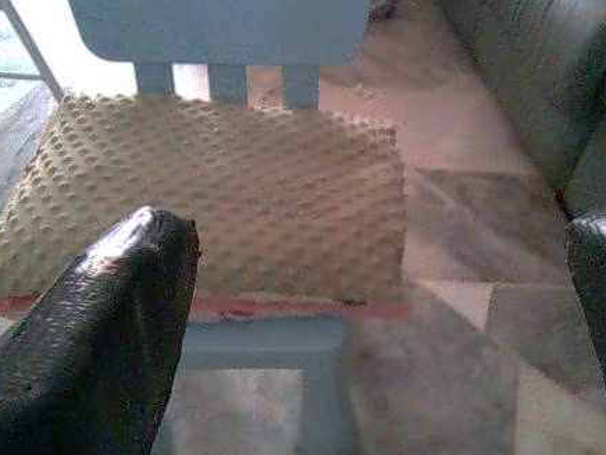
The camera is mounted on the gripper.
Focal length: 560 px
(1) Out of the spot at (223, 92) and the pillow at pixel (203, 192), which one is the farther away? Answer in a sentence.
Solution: The farther one is the spot at (223, 92).
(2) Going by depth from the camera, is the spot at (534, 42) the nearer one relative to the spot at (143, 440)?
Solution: No.
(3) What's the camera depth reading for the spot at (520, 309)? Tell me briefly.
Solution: 98 cm from the camera.
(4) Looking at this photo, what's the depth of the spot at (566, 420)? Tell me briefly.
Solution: Maybe 86 cm.
